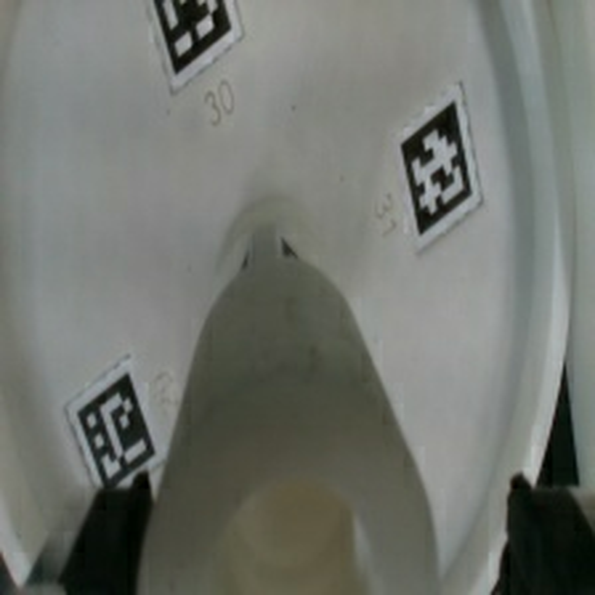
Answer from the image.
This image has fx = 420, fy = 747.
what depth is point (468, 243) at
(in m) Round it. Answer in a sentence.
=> Relative to the camera, point (468, 243) sits at a depth of 0.15 m.
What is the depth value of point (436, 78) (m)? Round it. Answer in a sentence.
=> The picture puts point (436, 78) at a depth of 0.14 m.
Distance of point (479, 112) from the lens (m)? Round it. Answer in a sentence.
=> The depth of point (479, 112) is 0.14 m.
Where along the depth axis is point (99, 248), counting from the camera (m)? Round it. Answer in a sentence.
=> From the viewpoint of this photo, point (99, 248) is 0.14 m away.
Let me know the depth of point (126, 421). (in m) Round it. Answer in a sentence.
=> From the lens, point (126, 421) is about 0.15 m away.
